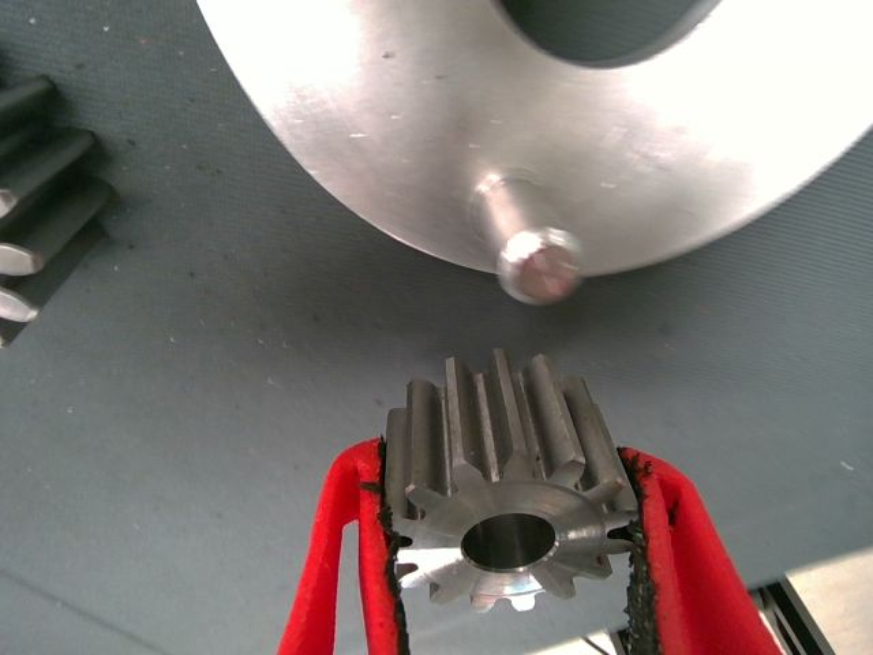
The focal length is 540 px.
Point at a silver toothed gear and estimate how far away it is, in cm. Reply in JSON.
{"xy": [508, 487], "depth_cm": 7.7}
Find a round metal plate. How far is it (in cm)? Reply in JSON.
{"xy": [404, 101], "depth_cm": 9.5}
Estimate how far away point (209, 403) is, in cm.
14.1
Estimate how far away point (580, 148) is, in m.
0.105
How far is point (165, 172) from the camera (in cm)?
10.4
